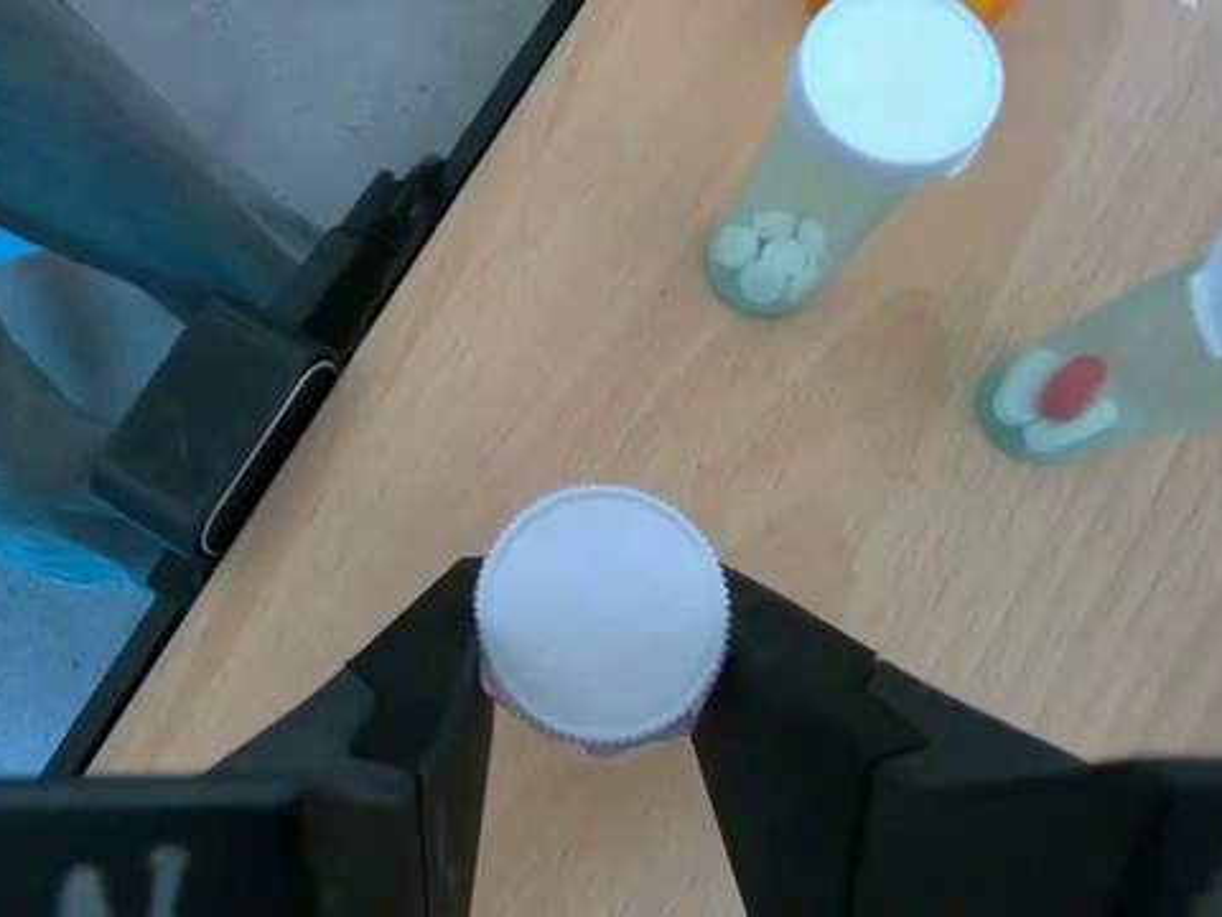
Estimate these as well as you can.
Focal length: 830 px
Q1. What's the minimum gripper opening that fits around the white cap at (604, 607), in cm? Answer in JSON.
A1. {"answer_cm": 2.6}

Q2. nearer the camera? the small white-capped bottle at (892, 92) or the white cap at (604, 607)
Answer in JSON.
A2. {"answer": "white cap"}

